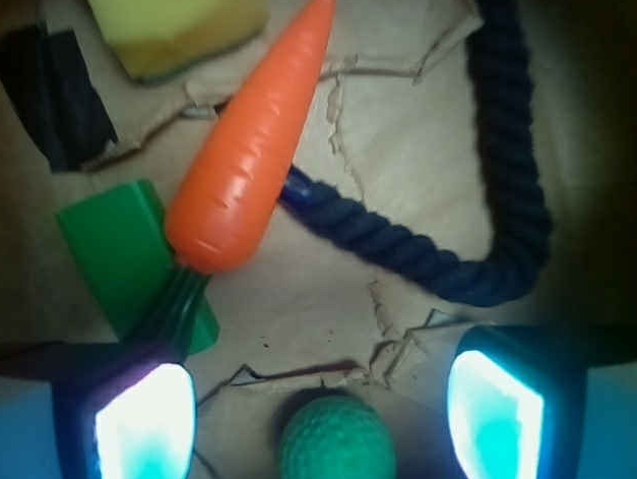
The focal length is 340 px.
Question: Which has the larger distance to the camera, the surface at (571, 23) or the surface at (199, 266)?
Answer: That's the surface at (571, 23).

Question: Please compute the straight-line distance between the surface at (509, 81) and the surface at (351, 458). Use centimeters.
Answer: Roughly 14.1 cm in a straight line.

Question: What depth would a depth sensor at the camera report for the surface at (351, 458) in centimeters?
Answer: The camera is 9.9 cm from the surface at (351, 458).

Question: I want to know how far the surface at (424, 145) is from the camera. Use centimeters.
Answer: That's 13.1 cm.

